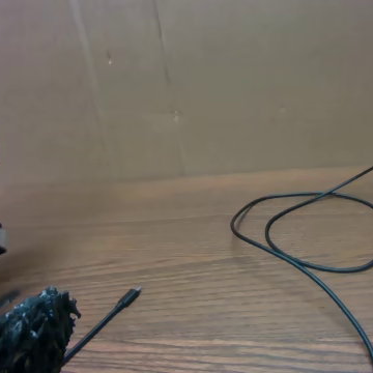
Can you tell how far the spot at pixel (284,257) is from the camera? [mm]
365 mm.

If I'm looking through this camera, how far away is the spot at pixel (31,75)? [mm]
647 mm.

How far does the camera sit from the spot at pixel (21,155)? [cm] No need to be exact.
73 cm.

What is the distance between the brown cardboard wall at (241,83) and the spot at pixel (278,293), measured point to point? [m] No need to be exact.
0.37 m.

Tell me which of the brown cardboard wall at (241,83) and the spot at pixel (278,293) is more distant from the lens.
The brown cardboard wall at (241,83).

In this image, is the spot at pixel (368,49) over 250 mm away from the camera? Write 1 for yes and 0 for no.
1

